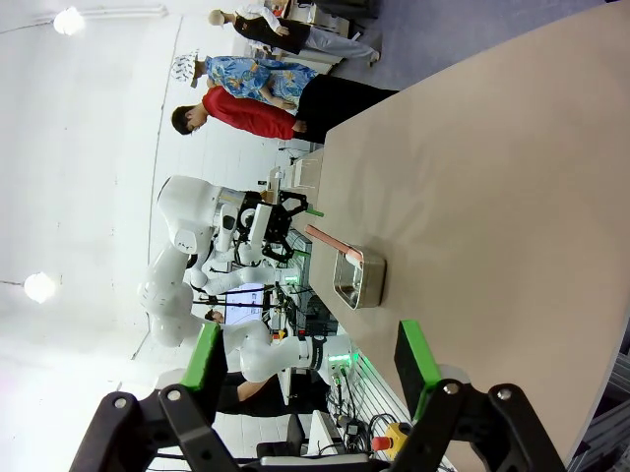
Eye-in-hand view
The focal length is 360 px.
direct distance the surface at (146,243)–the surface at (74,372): 6.0ft.
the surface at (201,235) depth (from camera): 2.4ft.
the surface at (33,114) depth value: 11.0ft.
